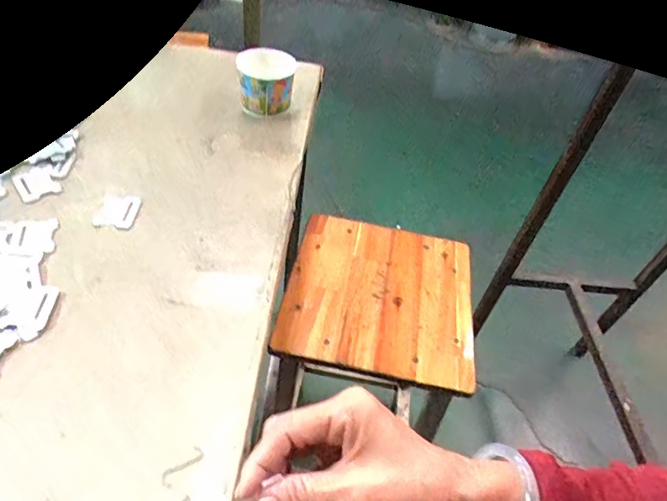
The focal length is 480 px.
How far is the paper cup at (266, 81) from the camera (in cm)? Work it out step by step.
Opposite edges: (266, 47), (266, 116)
True span ≈ 10.7 cm
Span in the image = 116 − 47 = 69 px
Depth = focal length × true span / span in the image = 480 × 10.7 / 69 = 74.4 cm
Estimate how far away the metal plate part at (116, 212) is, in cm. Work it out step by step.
Opposite edges: (93, 215), (137, 215)
True span ≈ 5.3 cm
Span in the image = 137 − 93 = 44 px
Depth = focal length × true span / span in the image = 480 × 5.3 / 44 = 57.8 cm
